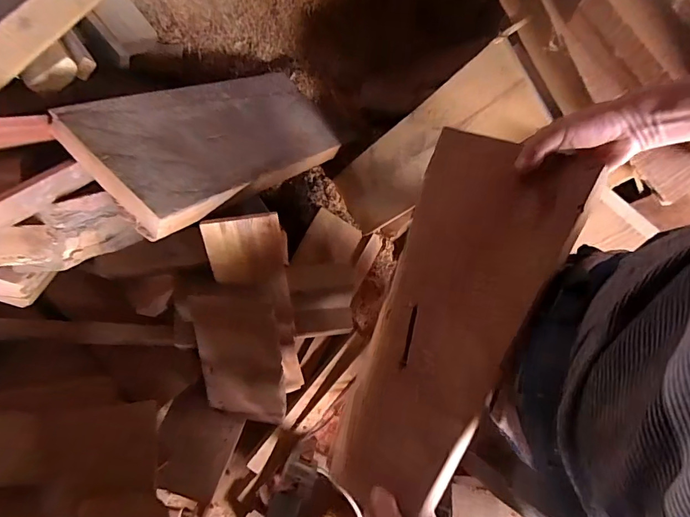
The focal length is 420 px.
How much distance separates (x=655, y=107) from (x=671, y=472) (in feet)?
1.13

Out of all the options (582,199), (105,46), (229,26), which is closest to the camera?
(582,199)

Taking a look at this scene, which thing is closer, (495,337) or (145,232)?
(495,337)

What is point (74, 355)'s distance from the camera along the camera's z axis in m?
1.07

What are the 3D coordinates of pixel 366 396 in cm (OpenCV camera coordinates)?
(2.6, 16.4, 49.7)

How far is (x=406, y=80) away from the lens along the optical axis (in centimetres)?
129.3

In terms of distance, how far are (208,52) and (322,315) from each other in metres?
0.93

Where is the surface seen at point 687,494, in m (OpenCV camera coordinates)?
(0.188, 0.130, 0.231)

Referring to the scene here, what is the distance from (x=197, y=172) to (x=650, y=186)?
0.86m

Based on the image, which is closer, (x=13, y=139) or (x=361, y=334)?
(x=13, y=139)

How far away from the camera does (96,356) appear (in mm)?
1090

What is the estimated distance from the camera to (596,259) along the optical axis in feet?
1.42

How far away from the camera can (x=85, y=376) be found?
1.04 m

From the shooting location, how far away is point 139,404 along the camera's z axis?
1031 mm

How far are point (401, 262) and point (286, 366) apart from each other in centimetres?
72.3

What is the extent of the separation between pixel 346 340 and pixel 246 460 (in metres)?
0.45

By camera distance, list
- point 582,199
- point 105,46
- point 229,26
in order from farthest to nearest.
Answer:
point 229,26
point 105,46
point 582,199

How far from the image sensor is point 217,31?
1357 millimetres

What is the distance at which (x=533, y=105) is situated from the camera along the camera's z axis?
2.815 ft

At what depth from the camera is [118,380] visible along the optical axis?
3.499 ft

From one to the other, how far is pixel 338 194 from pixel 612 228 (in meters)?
0.73

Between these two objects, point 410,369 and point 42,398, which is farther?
point 42,398

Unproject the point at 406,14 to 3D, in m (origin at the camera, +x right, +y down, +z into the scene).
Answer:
(0.192, -0.766, 1.316)
